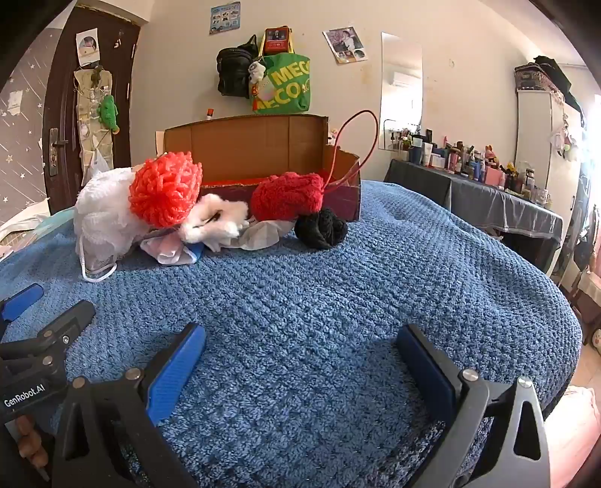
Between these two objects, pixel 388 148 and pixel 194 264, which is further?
pixel 388 148

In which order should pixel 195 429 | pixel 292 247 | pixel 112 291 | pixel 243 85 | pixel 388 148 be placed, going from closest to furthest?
1. pixel 195 429
2. pixel 112 291
3. pixel 292 247
4. pixel 243 85
5. pixel 388 148

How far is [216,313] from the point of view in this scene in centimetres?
11.9

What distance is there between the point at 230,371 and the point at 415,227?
0.245 meters

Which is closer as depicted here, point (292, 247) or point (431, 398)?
point (431, 398)

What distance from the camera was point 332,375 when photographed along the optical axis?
3.42 inches

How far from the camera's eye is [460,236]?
22.6 cm

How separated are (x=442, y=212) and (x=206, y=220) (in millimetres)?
336

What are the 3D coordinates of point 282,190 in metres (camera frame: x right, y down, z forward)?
(-0.015, -0.056, 0.178)

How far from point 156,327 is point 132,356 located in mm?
23

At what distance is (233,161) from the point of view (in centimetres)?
43.9

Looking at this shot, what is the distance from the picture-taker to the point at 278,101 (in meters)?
1.025

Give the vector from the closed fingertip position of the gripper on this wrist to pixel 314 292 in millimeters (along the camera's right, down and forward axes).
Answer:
(7, -17, 8)

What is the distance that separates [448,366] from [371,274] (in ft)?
0.310

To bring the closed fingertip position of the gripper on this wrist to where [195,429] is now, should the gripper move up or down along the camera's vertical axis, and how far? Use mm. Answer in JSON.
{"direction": "down", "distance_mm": 25}

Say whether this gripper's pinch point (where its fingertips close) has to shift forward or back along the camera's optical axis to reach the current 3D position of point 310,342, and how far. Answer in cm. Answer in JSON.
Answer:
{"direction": "back", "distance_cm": 2.6}

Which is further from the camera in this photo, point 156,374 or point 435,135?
point 435,135

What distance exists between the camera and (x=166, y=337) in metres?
0.099

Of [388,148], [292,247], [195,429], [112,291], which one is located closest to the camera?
[195,429]

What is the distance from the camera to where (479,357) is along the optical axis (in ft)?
0.282

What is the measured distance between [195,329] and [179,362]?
2.0 cm

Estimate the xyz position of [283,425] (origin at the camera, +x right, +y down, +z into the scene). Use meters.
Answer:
(-0.006, 0.058, 0.067)

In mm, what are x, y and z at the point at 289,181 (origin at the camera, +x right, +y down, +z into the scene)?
(-10, -64, 178)

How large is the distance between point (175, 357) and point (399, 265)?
15.9cm

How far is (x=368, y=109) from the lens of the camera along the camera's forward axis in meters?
1.153

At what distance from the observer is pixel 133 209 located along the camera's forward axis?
0.434 feet

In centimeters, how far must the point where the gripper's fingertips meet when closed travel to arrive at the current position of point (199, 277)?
7.8
